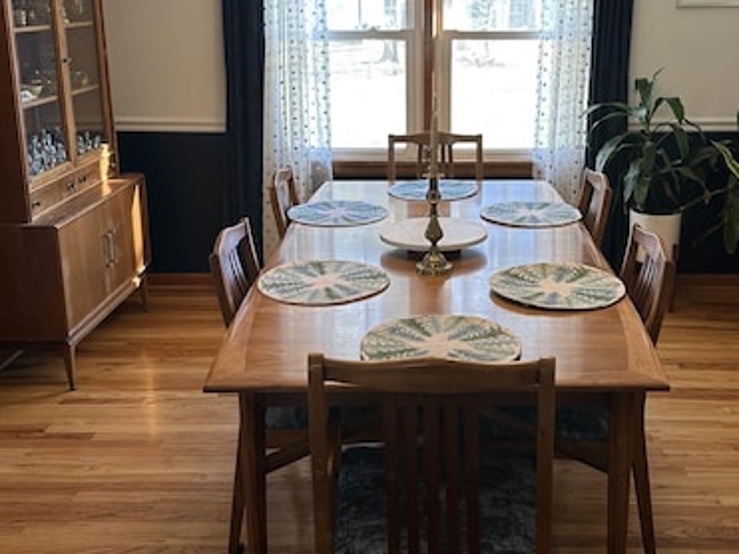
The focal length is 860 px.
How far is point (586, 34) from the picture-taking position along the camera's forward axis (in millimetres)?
4128

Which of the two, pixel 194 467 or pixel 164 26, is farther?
pixel 164 26

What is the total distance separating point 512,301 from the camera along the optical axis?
2220 millimetres

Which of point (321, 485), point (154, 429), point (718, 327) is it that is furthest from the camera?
point (718, 327)

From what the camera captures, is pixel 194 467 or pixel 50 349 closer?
pixel 194 467

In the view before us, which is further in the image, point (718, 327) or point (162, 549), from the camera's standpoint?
point (718, 327)

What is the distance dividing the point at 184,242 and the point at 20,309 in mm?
1288

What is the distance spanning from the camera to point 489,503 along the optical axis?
189 cm

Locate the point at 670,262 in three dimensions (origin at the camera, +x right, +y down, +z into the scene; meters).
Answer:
(0.74, -0.04, 2.06)

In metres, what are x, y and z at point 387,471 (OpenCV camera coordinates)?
(0.04, 0.36, 1.66)

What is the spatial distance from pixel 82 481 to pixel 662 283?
196cm

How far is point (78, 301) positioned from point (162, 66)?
56.4 inches

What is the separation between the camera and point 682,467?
2864 mm

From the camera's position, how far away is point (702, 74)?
4183mm

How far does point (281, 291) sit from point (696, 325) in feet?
8.18

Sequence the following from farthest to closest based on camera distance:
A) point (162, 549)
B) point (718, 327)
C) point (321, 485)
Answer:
1. point (718, 327)
2. point (162, 549)
3. point (321, 485)

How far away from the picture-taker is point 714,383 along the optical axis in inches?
135

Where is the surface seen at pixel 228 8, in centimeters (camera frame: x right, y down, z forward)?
(-70, -133, 421)

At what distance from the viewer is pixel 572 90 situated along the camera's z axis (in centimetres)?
420

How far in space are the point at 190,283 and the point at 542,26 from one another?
2304 mm

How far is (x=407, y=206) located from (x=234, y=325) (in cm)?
122

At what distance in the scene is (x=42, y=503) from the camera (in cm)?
281

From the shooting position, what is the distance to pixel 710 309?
426 centimetres
